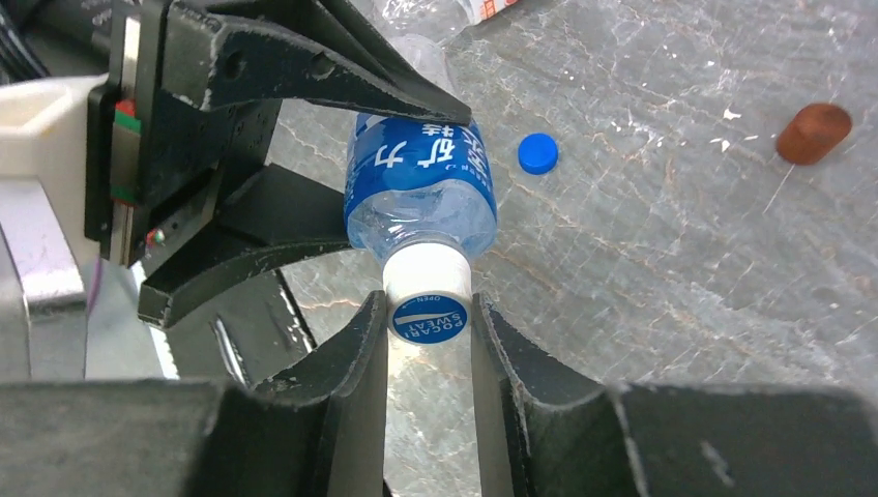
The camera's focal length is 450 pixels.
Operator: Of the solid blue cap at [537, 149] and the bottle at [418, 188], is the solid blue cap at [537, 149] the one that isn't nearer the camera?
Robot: yes
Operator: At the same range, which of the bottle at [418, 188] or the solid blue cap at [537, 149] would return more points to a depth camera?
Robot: the bottle
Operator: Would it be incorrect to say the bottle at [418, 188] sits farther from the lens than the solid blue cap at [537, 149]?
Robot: yes
